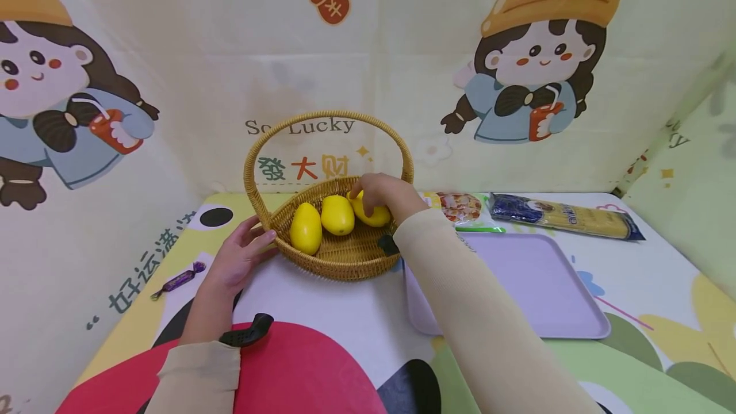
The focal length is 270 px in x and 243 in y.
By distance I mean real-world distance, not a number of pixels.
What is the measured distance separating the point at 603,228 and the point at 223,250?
0.715m

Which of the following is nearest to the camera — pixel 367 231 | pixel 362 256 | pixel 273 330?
pixel 273 330

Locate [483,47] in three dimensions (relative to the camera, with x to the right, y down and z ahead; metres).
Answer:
(0.193, -0.300, 0.450)

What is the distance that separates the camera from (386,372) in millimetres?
364

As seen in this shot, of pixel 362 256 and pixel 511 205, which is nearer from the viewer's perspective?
pixel 362 256

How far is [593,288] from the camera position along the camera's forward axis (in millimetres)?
454

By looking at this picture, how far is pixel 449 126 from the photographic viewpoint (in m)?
0.548

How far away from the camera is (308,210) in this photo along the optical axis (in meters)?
0.512

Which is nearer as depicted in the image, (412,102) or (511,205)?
(412,102)

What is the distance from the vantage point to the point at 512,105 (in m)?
0.514

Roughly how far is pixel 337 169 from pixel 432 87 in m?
0.272

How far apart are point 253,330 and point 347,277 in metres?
0.164

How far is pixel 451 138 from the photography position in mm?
565

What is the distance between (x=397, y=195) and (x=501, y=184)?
37.2 cm

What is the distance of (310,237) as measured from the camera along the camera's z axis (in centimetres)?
47.5

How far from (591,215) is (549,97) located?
284 millimetres

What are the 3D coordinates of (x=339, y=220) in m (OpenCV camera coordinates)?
(-0.056, 0.028, 0.502)

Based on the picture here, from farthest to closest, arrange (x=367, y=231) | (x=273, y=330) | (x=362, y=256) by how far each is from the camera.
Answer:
(x=367, y=231) → (x=362, y=256) → (x=273, y=330)

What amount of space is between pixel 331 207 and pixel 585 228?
1.698 ft

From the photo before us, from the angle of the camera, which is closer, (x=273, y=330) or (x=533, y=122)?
(x=273, y=330)

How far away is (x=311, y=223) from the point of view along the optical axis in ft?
1.610

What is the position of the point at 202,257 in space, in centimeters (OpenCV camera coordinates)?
(-31.6, 10.7, 50.5)

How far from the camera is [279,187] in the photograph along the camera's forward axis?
637 millimetres
